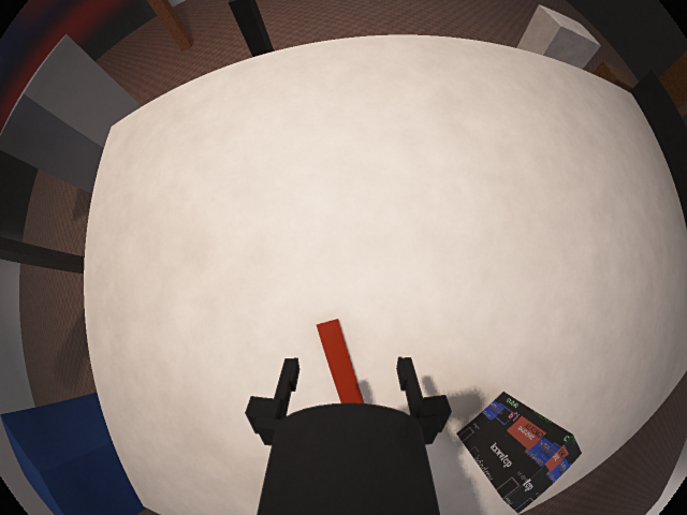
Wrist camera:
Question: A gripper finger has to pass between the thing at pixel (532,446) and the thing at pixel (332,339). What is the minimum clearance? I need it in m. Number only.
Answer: 0.11

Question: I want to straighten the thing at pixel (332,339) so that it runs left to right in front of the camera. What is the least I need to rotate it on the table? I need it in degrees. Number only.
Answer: 73

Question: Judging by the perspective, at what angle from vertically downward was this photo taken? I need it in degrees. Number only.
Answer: 10

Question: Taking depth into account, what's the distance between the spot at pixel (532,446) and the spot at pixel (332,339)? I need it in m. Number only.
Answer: 0.24

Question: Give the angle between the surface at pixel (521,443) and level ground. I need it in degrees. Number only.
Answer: 90

